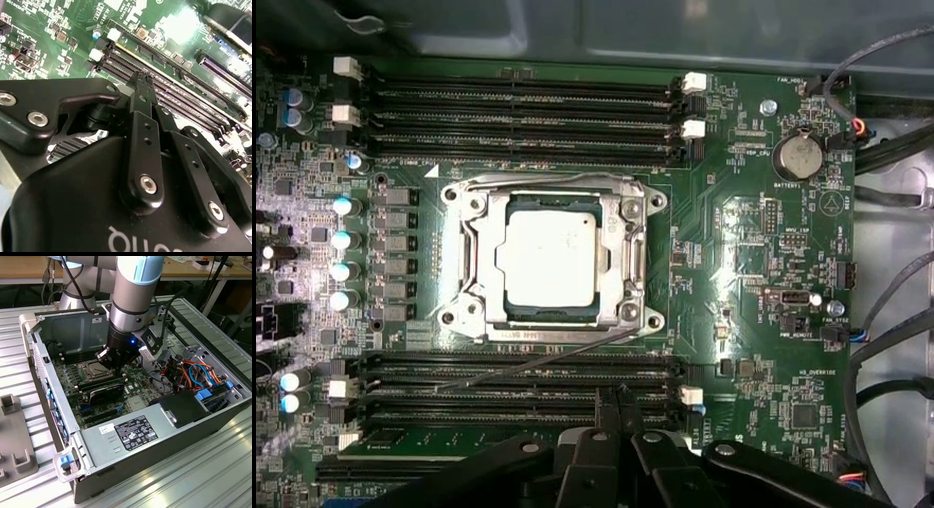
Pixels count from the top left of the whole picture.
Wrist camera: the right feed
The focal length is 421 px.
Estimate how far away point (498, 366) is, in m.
0.19
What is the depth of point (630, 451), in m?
0.11
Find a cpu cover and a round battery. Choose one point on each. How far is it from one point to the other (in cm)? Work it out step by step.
Cpu cover: pixel (472, 254), depth ≈ 18.6 cm
Round battery: pixel (800, 155), depth ≈ 19.2 cm
Difference across the image ≈ 15.6 cm
Depth difference = 19.2 - 18.6 = 0.6 cm
Straight-line distance = √(difference across the image² + depth difference²) = √(15.6² + 0.6²) = 15.6 cm
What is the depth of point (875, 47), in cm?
16.4
